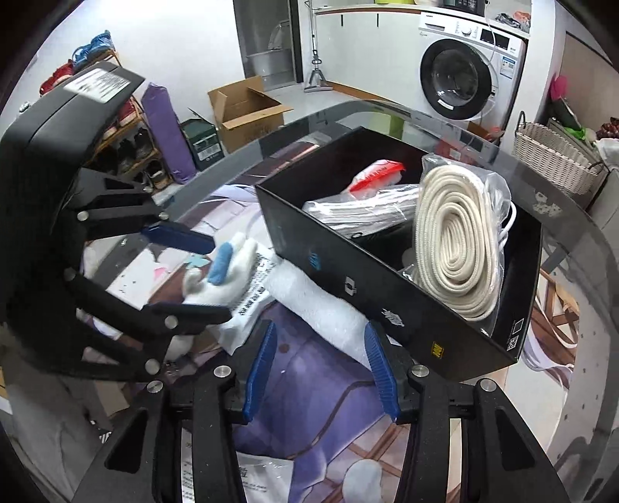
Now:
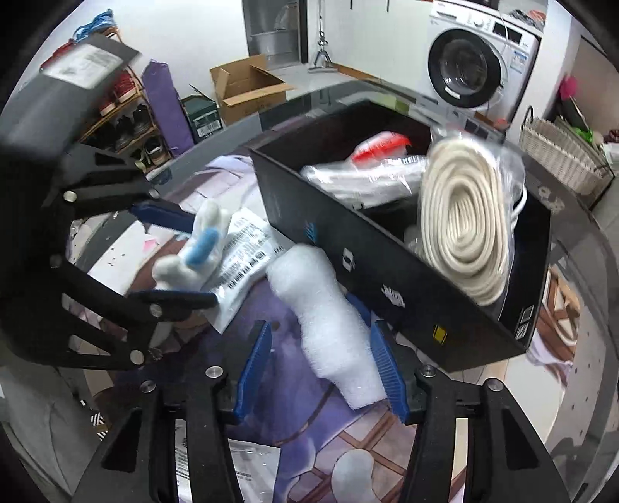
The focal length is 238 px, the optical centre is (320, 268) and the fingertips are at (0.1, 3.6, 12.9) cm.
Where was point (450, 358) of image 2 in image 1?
[448, 371]
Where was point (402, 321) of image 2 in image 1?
[402, 338]
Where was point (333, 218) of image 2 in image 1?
[334, 249]
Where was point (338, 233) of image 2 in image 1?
[340, 263]
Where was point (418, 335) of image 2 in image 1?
[418, 351]
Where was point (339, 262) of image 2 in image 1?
[341, 288]
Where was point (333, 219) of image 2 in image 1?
[334, 249]
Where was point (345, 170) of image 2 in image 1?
[344, 201]
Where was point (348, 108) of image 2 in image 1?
[345, 137]
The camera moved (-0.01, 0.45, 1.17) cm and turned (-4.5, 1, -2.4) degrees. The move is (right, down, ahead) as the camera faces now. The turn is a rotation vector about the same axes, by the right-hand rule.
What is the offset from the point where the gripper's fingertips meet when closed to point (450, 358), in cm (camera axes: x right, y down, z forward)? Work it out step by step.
In image 1: (448, 371)
Lens distortion: too large to triangulate
Depth by eye ≈ 11.3 cm
Right of the camera ≈ 7.4 cm
Down from the camera ≈ 5.1 cm
From the fingertips = (right, down, depth) − fingertips = (7.4, 5.1, 11.3) − (0.1, 3.6, 12.9) = (7.3, 1.5, -1.6) cm
Between the fingers? no
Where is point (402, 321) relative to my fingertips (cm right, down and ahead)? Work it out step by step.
In image 1: (402, 338)
Lens distortion: small
Without the rotation = (402, 338) rotated by (4.5, -1, 2.4) degrees = (393, 321)
Shift in x = 393 − 402 = -9 px, too small to triangulate
Depth by eye ≈ 13.0 cm
Right of the camera ≈ 4.7 cm
Down from the camera ≈ 3.1 cm
From the fingertips = (right, down, depth) − fingertips = (4.7, 3.1, 13.0) − (0.1, 3.6, 12.9) = (4.6, -0.5, 0.1) cm
Between the fingers? maybe
